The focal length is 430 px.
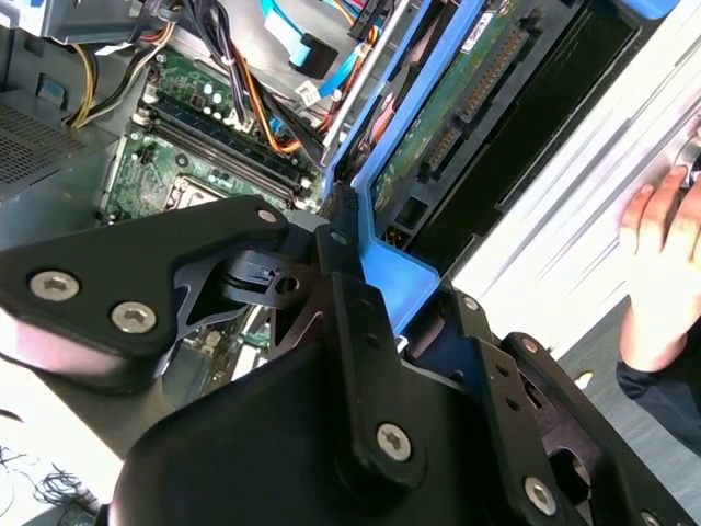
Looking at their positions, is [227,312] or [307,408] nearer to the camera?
[307,408]

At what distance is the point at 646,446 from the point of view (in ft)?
5.921

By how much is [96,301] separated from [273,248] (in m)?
0.045

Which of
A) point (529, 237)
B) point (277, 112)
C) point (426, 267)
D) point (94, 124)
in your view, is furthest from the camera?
point (529, 237)

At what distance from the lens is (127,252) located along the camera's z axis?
7.8 cm

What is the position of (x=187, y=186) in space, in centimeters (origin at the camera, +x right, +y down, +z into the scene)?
(-14.8, -6.8, 39.7)

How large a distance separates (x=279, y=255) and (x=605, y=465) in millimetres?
84

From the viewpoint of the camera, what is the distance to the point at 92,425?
0.061 meters

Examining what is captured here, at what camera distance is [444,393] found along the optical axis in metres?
0.087

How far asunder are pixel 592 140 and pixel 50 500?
2.368m

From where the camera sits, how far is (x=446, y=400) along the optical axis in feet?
0.282

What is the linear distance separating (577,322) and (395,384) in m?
0.485

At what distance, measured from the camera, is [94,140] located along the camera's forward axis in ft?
1.207

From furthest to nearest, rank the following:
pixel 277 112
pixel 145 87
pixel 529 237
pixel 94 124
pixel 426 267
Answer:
pixel 529 237
pixel 94 124
pixel 145 87
pixel 277 112
pixel 426 267

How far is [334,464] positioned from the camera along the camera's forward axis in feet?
0.209

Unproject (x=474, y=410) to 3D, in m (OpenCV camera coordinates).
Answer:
(0.025, 0.030, 0.086)

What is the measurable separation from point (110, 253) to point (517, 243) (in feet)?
1.396

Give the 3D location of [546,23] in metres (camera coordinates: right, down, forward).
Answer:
(0.049, -0.059, 0.107)

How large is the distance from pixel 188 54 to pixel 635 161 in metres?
0.408

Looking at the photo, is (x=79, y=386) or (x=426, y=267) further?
(x=426, y=267)

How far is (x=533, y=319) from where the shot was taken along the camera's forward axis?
488mm

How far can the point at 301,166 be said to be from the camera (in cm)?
38.7
